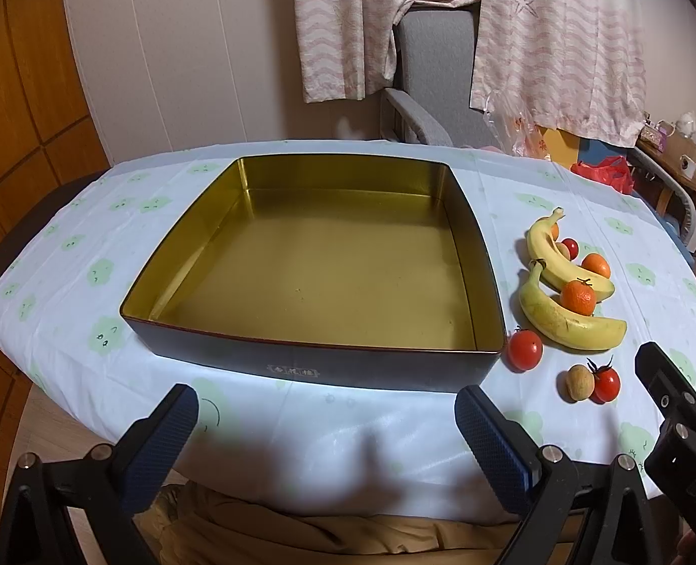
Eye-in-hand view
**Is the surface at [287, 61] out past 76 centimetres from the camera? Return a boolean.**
True

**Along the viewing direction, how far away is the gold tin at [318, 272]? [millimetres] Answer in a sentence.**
The distance from the camera to the gold tin at [318, 272] is 288 millimetres.

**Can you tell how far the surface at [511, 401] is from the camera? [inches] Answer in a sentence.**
In camera coordinates, the surface at [511, 401] has a depth of 7.6 inches.

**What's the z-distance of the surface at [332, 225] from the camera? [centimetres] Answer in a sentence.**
Looking through the camera, the surface at [332, 225] is about 34.1 centimetres away.

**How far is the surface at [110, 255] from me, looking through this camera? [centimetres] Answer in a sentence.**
Measured from the camera, the surface at [110, 255] is 33.0 centimetres away.

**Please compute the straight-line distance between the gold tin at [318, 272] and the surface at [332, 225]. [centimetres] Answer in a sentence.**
A straight line from the gold tin at [318, 272] to the surface at [332, 225] would be 7.7 centimetres long.

